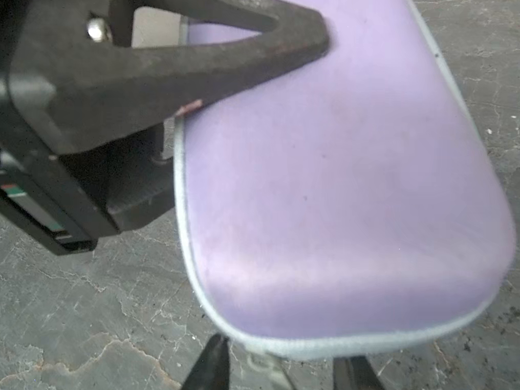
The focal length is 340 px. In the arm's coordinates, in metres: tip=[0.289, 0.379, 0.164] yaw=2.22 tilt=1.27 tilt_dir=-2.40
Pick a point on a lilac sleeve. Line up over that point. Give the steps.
Lilac sleeve: pixel (343, 143)
Where the gripper would land: (287, 348)
Error right in the picture: about 0.025 m
Error up in the picture: about 0.034 m
Picture right, in the arm's axes = (cos(yaw), sin(yaw)) = (cos(2.22), sin(2.22)) = (-0.605, 0.797)
Picture up, in the arm's axes = (-sin(yaw), cos(yaw)) = (-0.797, -0.605)
Move = error right * picture right + error up * picture up = 0.025 * (-0.605, 0.797) + 0.034 * (-0.797, -0.605) = (-0.042, -0.001) m
Goal = tip + move = (0.289, 0.379) + (-0.042, -0.001) = (0.247, 0.378) m
Length of the move = sqrt((-0.042)^2 + (-0.001)^2) = 0.042 m
Lined up before the move (within 0.02 m)? 0.042 >= 0.02, so no
